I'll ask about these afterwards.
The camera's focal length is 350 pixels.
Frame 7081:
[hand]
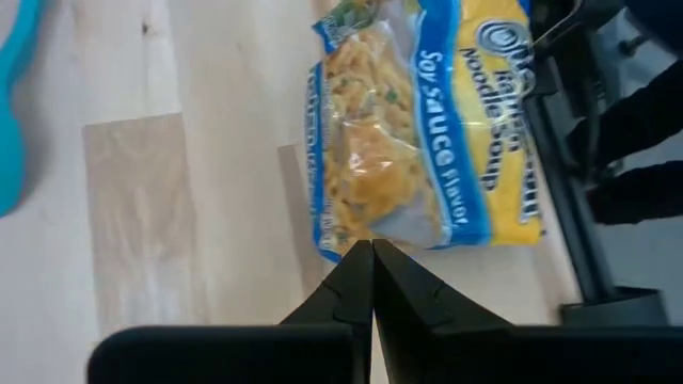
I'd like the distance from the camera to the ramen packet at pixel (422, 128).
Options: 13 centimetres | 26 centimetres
13 centimetres
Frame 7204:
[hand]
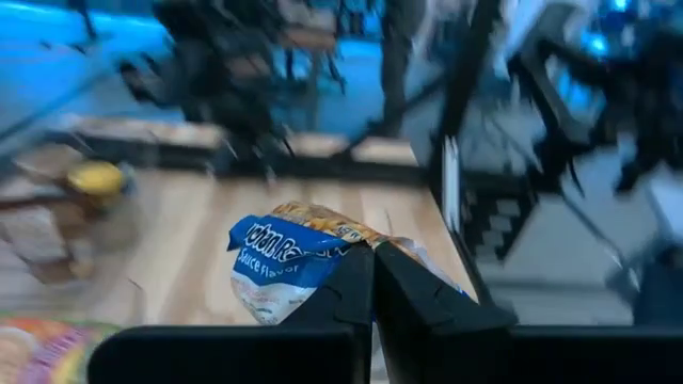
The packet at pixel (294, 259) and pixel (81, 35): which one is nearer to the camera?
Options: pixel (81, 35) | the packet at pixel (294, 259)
the packet at pixel (294, 259)
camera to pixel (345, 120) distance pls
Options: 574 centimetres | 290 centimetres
290 centimetres
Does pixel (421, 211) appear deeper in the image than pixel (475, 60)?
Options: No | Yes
Yes
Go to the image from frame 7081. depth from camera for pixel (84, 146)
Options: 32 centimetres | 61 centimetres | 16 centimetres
16 centimetres
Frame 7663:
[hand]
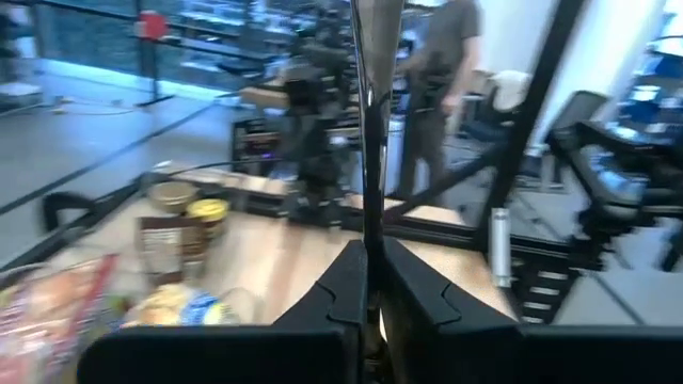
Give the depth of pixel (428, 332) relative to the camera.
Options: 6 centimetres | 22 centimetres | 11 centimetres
6 centimetres
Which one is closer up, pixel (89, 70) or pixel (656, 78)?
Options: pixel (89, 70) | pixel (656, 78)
pixel (656, 78)
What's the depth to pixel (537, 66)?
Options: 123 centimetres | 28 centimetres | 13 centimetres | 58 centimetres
58 centimetres
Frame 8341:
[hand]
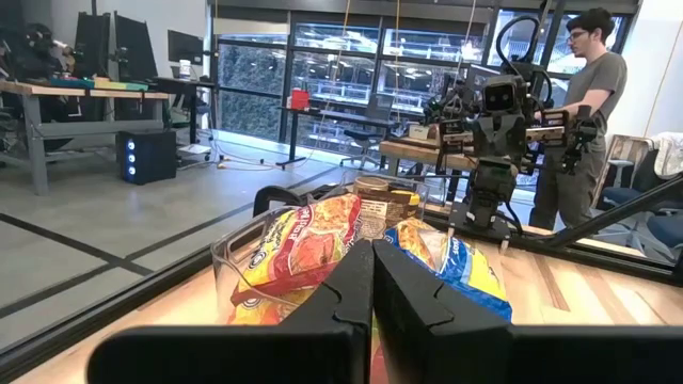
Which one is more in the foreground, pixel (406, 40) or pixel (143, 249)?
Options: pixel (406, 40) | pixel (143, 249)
pixel (143, 249)
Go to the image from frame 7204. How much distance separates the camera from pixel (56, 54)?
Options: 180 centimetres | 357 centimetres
357 centimetres
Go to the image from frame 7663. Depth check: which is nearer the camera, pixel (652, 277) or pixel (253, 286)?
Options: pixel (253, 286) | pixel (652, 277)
pixel (253, 286)
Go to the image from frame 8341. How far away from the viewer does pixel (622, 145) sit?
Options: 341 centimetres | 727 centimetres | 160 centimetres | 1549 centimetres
341 centimetres
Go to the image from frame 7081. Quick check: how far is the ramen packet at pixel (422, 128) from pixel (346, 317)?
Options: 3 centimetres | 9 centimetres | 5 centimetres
9 centimetres
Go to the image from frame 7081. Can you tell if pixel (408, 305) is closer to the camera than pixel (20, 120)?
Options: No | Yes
Yes
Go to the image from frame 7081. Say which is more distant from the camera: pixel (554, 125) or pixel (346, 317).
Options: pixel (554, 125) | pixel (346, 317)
pixel (554, 125)
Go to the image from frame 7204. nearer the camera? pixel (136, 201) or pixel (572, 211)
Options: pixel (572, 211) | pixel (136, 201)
pixel (136, 201)
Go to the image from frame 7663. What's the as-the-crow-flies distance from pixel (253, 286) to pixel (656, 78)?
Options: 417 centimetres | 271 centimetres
417 centimetres
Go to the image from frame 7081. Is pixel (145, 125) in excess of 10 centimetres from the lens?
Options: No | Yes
Yes
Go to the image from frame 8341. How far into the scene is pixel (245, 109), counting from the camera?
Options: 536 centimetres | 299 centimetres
536 centimetres
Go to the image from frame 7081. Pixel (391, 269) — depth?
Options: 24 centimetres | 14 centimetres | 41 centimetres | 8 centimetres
8 centimetres
